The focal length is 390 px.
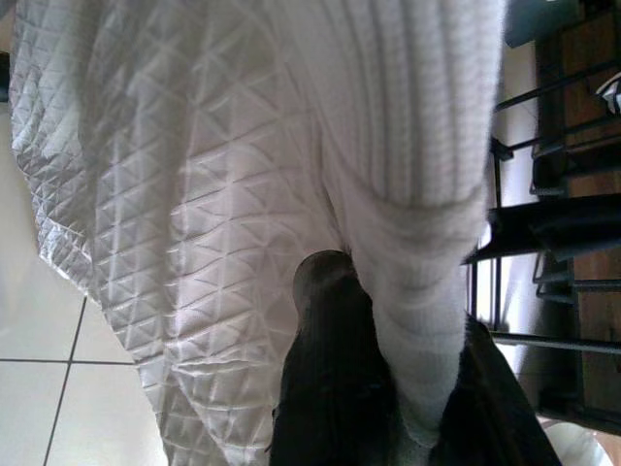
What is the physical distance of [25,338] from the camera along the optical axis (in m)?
0.59

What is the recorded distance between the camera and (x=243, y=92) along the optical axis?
0.377ft

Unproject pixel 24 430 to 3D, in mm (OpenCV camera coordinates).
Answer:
(-424, 300, 577)

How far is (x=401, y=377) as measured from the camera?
6.0 cm

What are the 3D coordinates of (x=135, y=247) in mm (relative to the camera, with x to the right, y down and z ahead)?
(-74, 8, 164)

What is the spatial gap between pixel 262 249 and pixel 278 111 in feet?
0.14

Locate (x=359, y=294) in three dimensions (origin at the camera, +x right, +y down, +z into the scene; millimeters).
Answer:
(8, 12, 69)

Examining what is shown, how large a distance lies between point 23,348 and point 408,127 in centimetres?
72.5

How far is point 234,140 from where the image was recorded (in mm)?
121

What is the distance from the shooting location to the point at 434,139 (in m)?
0.06

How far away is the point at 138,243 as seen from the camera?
0.16 metres

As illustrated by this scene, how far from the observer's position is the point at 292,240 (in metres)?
0.12

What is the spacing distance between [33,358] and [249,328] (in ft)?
2.11

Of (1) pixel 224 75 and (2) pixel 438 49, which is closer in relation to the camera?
(2) pixel 438 49

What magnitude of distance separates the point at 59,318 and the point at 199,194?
62.7cm

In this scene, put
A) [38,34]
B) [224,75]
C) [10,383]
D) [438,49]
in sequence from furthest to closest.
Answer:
[10,383]
[38,34]
[224,75]
[438,49]

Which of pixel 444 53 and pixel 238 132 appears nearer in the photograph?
pixel 444 53

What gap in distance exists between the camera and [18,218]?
1.917 ft

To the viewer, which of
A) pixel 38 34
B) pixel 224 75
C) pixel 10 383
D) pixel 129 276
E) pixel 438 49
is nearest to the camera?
pixel 438 49

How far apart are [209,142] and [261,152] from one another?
0.80 inches

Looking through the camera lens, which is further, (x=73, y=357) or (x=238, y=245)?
(x=73, y=357)

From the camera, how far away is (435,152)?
0.06 metres

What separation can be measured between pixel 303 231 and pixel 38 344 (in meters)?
0.67
